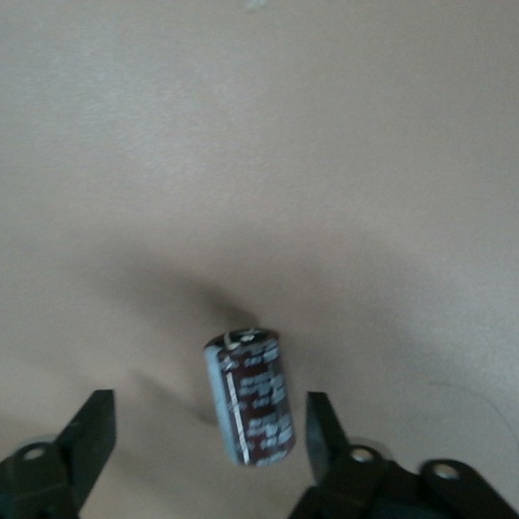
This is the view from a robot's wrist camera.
lateral delta fingertips to the electrolytic capacitor
1.6 cm to the right
To point my fingers straight at the electrolytic capacitor, up or down in my image?
up
Estimate depth: the electrolytic capacitor.
about 15.8 cm
